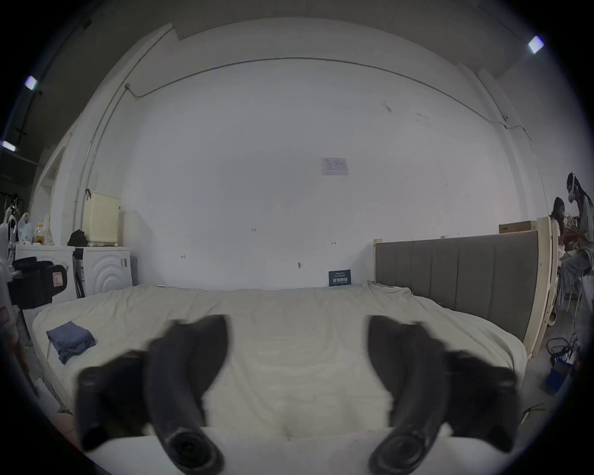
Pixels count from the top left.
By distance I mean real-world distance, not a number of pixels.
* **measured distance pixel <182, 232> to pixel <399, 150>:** 2.2 m.
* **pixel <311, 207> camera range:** 1.4 m.
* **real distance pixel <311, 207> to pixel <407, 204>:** 0.9 m.
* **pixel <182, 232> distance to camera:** 1.3 m.
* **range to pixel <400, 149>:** 1.4 m.
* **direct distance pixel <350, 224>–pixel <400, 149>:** 1.0 m.
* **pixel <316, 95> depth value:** 1.4 m.
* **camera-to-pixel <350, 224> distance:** 1.4 m.
